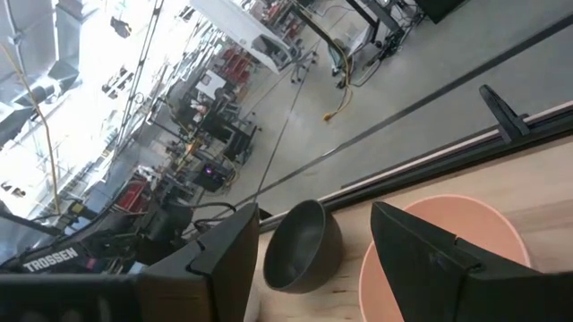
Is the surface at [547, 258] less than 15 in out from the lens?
Yep.
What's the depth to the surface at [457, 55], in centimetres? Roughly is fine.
Depth: 192 cm.
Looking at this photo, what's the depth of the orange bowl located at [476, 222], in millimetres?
Around 265 mm.
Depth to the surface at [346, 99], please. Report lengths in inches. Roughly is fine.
Approximately 118 in.
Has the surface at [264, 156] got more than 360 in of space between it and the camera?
Nope.
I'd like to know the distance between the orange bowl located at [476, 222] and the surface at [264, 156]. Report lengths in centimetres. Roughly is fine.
Straight line: 368 cm.
